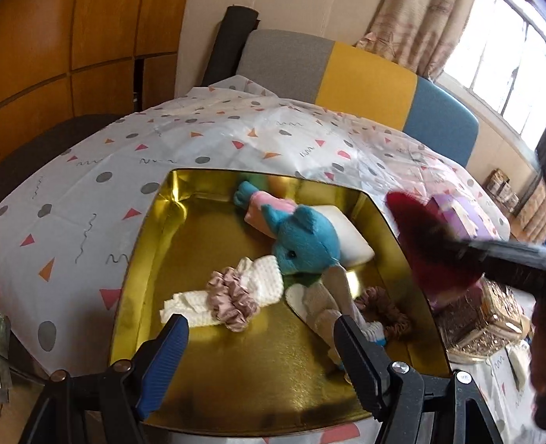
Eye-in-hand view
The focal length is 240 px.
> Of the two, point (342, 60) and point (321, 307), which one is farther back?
Point (342, 60).
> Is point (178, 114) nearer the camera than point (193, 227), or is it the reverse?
Point (193, 227).
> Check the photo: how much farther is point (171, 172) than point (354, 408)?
11.8 cm.
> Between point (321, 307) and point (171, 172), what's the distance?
23.0 cm.
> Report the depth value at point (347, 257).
27.3 cm.
